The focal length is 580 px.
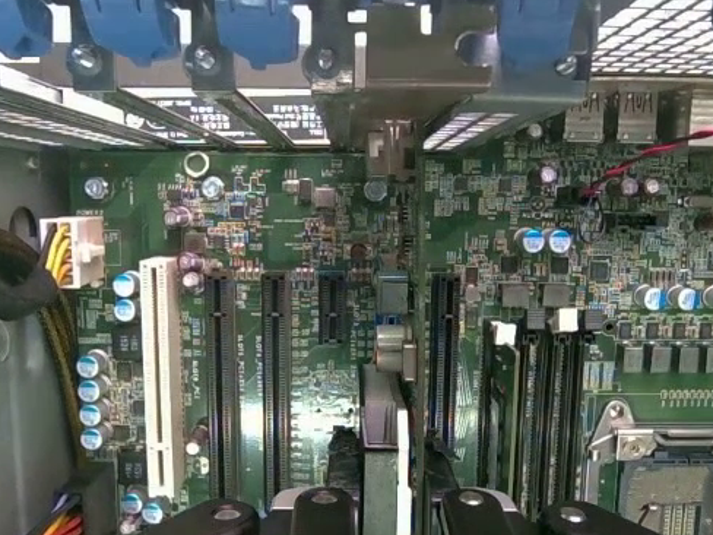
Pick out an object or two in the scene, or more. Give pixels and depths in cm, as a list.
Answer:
- gpu (384, 502): 13.1 cm
- motherboard (288, 231): 20.8 cm

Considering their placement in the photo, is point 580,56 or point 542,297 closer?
point 580,56

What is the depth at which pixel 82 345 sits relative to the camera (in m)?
0.211

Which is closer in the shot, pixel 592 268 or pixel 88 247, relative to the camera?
pixel 88 247

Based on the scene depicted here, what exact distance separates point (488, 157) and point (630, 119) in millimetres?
47

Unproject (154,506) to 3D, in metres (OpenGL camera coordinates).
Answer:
(-0.076, -0.089, -0.213)

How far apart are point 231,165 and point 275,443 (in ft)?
0.341

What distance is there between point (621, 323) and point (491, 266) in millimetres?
54

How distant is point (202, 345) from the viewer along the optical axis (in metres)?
0.211

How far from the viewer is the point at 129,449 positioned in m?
0.215

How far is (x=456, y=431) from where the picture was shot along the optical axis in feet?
0.707

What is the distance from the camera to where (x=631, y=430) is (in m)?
0.213

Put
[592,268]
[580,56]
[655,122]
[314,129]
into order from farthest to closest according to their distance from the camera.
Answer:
1. [592,268]
2. [655,122]
3. [314,129]
4. [580,56]

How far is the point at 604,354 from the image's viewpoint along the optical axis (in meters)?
0.214

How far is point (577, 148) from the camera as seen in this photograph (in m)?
0.204

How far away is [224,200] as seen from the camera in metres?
0.207

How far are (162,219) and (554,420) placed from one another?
163 mm

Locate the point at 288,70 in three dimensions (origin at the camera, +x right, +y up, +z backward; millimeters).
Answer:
(-12, 34, -100)
